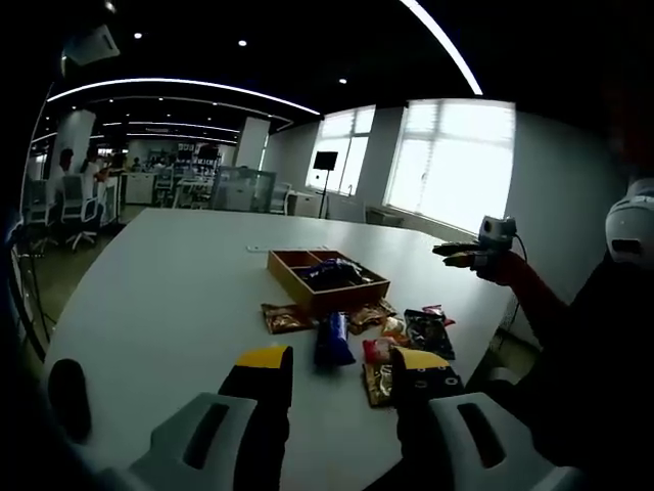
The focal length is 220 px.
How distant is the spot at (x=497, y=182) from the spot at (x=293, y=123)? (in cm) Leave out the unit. 498.8
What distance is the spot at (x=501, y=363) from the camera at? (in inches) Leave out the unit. 48.3
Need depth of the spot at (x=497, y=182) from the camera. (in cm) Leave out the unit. 186.7
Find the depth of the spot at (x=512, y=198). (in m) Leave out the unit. 1.706
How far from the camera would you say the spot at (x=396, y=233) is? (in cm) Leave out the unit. 152.4
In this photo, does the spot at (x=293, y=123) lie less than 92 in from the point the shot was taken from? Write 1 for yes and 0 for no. 0
